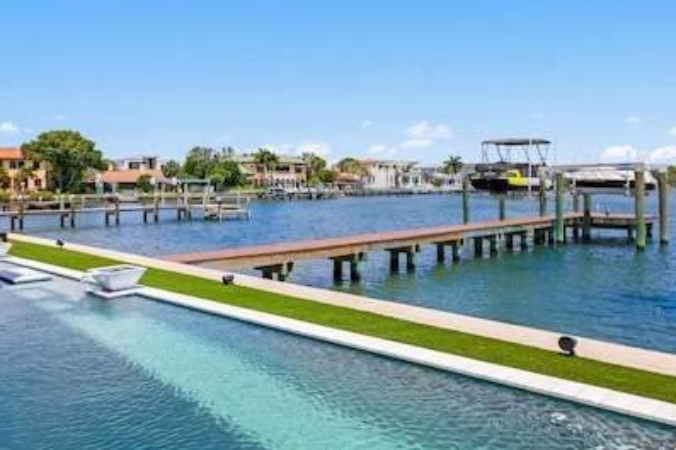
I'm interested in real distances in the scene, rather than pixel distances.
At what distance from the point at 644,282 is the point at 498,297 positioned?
23.5 feet

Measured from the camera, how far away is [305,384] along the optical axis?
612 cm

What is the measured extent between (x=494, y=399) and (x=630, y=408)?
3.74 ft

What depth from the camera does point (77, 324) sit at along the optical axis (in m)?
8.38

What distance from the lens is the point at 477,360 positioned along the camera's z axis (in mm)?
6823

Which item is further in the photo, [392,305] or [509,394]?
[392,305]

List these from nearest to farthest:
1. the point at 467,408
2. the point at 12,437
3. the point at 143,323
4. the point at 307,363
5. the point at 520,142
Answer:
the point at 12,437, the point at 467,408, the point at 307,363, the point at 143,323, the point at 520,142

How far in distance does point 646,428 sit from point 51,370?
580cm

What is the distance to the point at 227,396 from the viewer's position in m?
5.77

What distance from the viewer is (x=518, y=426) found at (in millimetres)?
5176

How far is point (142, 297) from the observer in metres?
10.3

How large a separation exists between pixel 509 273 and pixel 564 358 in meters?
17.5

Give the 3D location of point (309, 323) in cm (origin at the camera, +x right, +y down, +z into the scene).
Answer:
(-43, 139, 848)

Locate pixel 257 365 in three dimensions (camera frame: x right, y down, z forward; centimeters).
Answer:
(-92, 158, 669)

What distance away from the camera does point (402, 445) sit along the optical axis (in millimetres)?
4794

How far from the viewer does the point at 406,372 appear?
21.5 ft

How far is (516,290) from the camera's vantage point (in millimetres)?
19910

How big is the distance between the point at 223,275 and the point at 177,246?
69.7 feet

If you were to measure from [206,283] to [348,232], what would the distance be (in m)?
29.8

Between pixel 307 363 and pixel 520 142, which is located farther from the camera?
pixel 520 142

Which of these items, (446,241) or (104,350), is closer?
(104,350)

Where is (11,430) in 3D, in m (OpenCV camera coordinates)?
(-2.71, 1.69, 4.78)

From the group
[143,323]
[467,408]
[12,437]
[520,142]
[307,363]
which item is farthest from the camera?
[520,142]
